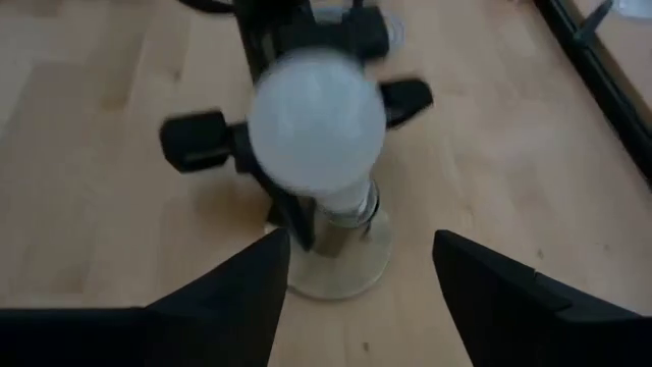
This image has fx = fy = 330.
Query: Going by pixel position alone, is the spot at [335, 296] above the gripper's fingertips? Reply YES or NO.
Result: NO
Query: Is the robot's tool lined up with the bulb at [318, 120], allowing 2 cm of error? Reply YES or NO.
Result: NO
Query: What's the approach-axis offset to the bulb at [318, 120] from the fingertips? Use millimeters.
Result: 31
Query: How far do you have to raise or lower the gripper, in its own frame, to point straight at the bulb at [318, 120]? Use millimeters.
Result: up by 34
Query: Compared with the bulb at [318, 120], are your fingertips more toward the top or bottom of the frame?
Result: bottom
